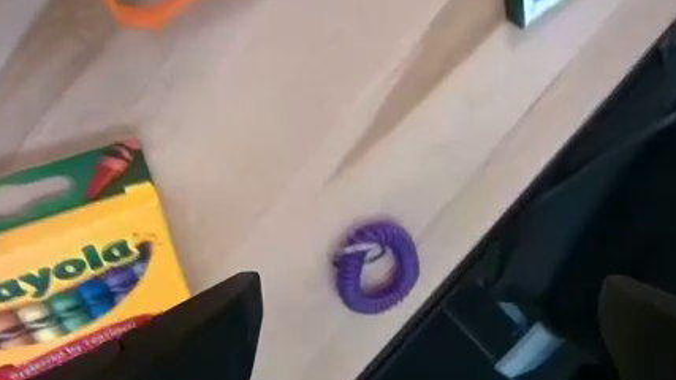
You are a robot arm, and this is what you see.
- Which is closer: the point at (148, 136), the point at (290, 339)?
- The point at (148, 136) is the nearer one.
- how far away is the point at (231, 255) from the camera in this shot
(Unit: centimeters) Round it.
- Estimated at 19cm.
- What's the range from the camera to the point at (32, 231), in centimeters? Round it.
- Around 14cm.
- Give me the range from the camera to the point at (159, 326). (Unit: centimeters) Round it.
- Estimated at 8cm.
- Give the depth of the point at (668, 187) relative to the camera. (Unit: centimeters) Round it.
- Its depth is about 59cm.
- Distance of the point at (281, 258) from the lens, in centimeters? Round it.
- That's 21cm.
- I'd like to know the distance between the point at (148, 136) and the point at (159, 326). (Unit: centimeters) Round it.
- Just about 8cm.
